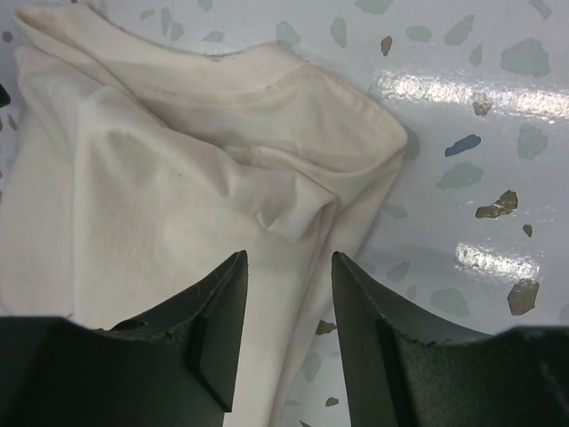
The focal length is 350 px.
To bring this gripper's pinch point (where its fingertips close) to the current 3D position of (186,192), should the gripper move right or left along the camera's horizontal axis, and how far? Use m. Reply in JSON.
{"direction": "left", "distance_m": 0.053}

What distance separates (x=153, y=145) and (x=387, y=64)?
118 mm

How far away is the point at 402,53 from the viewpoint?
6.45 inches

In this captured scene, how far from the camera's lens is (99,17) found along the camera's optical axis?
216mm

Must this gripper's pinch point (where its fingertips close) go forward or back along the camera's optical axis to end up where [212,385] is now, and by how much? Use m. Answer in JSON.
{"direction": "back", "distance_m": 0.065}

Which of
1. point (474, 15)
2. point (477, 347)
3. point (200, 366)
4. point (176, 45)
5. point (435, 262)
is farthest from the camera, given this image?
point (176, 45)

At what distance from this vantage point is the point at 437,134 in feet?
0.547

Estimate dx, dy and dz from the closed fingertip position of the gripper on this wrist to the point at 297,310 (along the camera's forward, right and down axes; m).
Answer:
(0.045, 0.005, 0.033)

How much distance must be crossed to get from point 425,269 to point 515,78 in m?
0.098

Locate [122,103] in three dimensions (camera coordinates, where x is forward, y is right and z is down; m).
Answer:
(0.163, -0.080, -0.054)

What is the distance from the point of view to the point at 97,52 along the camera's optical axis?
8.73 inches

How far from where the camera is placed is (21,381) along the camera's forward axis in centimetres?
3.1

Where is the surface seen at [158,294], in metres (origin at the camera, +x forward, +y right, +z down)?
(0.196, -0.075, 0.043)

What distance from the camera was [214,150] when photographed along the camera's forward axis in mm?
176

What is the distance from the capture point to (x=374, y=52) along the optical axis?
168 millimetres

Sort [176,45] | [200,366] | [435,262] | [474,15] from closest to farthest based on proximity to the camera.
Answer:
[200,366] < [474,15] < [435,262] < [176,45]

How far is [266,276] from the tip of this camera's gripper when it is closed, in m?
0.041

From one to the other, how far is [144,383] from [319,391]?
19.6 cm

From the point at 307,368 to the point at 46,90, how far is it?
22.5 cm

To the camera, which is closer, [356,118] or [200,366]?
[200,366]

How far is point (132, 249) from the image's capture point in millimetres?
186

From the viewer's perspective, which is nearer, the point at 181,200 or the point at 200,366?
the point at 200,366

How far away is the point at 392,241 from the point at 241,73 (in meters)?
0.123

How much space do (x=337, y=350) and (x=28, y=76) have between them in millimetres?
244

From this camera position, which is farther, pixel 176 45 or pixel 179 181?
pixel 176 45

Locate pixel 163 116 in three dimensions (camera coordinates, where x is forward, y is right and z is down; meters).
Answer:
(0.216, -0.080, -0.063)

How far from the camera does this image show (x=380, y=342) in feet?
0.227
